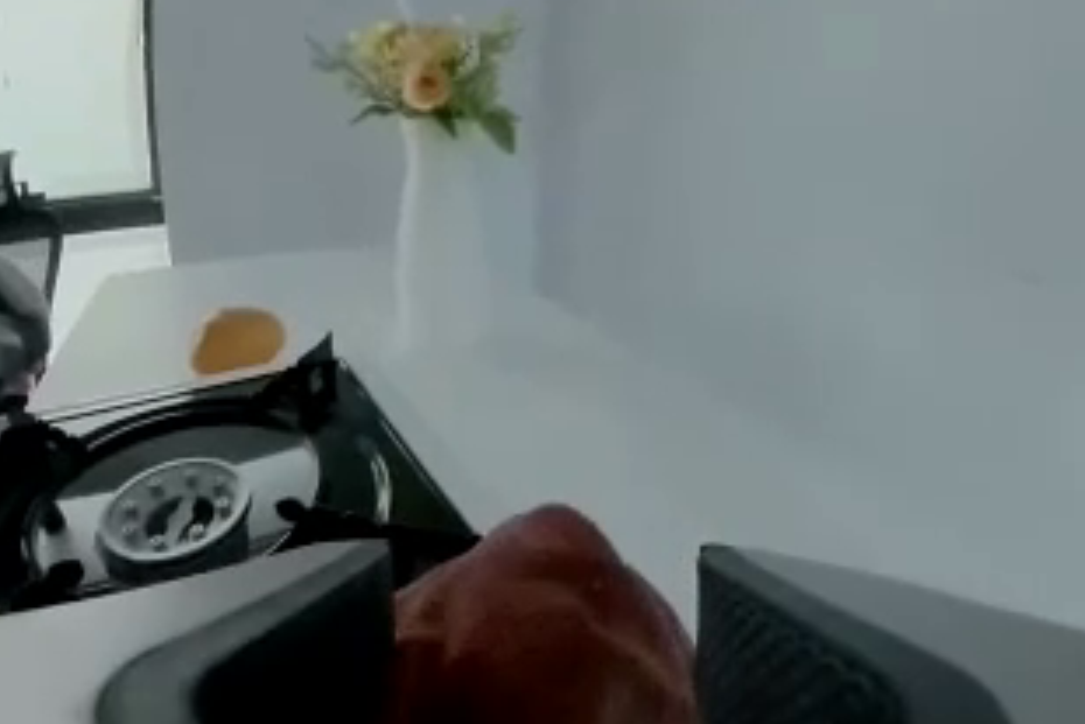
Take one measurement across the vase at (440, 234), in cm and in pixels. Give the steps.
Physical size: about 9.2 cm
Opposite edges: (397, 234), (484, 234)
Size in pixels = 484 - 397 = 87 px
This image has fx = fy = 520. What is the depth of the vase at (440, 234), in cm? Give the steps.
Distance = focal length * physical size / size in pixels = 520 * 9.2 / 87 = 55.0 cm
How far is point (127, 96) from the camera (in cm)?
122.6
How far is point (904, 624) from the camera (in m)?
0.064
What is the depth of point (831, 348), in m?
0.825
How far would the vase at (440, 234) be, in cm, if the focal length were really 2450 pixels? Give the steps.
Distance = focal length * physical size / size in pixels = 2450 * 9.2 / 87 = 259.1 cm
